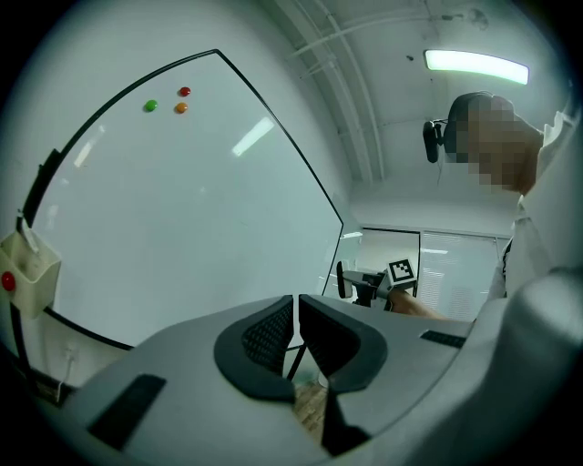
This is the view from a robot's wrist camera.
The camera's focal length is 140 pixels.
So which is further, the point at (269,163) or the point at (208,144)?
the point at (269,163)

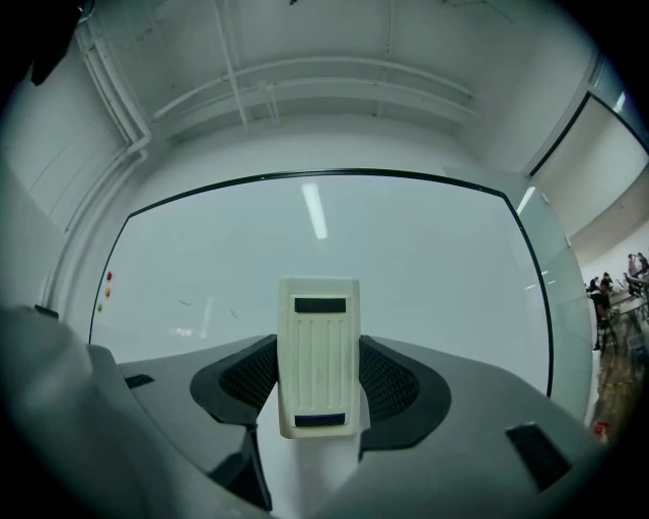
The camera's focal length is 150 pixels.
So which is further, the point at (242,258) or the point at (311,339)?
the point at (242,258)

